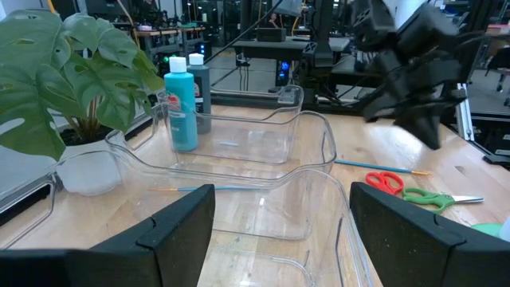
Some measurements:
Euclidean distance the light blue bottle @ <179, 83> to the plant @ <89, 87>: 18.5 cm
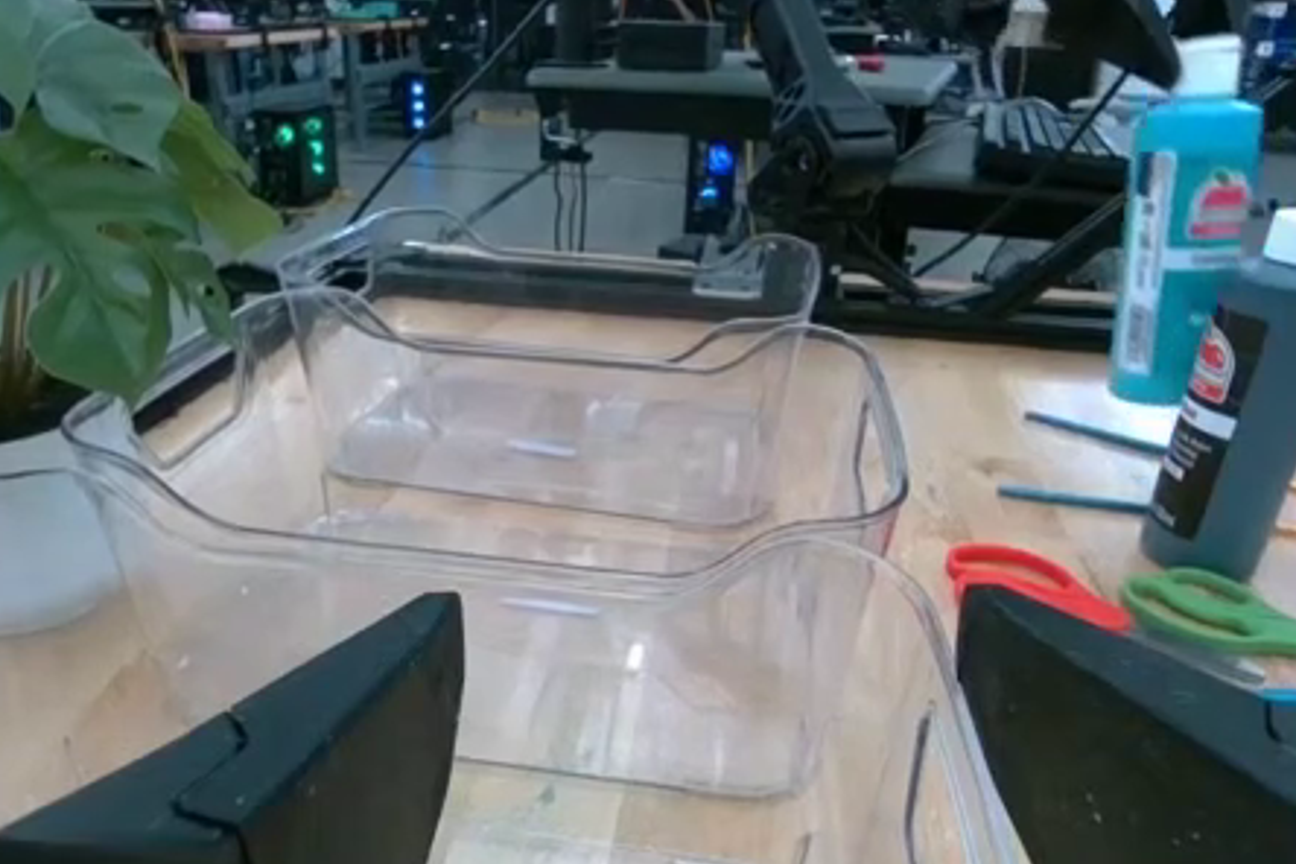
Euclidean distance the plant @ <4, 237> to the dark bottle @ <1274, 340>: 44.6 cm
